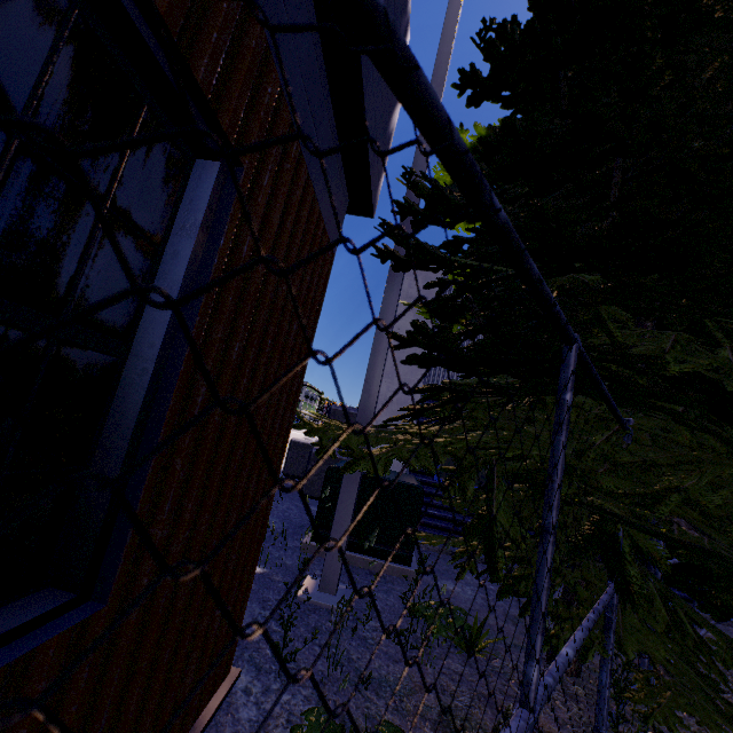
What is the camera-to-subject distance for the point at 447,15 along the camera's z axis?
4812mm

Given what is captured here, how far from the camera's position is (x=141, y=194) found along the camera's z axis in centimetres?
109

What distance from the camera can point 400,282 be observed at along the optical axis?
4.13 m

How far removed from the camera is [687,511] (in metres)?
1.85

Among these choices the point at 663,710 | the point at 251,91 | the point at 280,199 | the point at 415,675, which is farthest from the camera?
the point at 415,675

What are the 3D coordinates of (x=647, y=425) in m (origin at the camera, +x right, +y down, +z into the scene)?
(2.06, 0.43, 2.68)

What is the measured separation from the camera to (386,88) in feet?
8.46

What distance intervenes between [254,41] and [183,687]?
270 cm

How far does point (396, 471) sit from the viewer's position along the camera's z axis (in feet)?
20.6

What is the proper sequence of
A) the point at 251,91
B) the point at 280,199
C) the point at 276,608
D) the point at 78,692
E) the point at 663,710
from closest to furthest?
the point at 276,608, the point at 78,692, the point at 251,91, the point at 280,199, the point at 663,710

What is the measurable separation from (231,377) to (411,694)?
2.65 metres

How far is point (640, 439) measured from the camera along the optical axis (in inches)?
105

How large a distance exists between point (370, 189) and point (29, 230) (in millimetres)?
2364

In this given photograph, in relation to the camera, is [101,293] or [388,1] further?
[388,1]

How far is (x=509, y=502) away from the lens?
3035mm

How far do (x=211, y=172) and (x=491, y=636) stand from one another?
4344mm

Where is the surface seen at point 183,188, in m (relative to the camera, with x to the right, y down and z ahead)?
(-0.63, -0.61, 1.26)

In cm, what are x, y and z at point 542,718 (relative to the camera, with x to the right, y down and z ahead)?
(126, 252, 262)

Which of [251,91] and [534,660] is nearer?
[534,660]

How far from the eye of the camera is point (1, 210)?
2.46 feet

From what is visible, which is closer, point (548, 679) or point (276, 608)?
point (276, 608)

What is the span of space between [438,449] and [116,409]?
2676 millimetres

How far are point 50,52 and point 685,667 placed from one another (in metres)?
3.97
